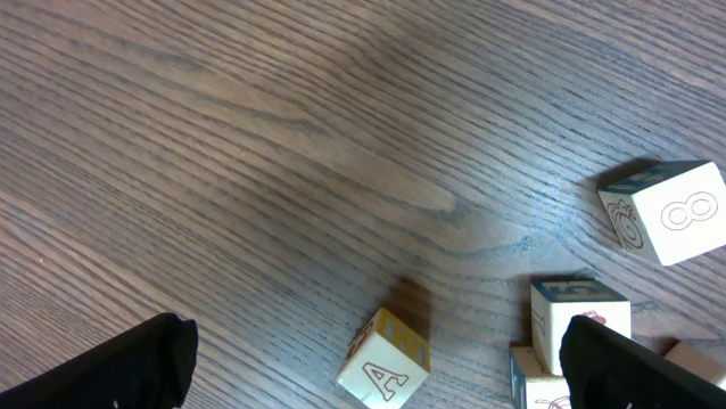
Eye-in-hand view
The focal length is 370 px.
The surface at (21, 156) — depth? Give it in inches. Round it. 9 in
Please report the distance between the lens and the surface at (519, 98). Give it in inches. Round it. 7 in
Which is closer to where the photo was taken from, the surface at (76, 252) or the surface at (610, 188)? the surface at (610, 188)
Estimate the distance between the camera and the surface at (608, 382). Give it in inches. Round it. 3 in
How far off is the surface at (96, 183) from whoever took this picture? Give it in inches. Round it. 8 in
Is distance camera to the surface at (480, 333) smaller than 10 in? yes
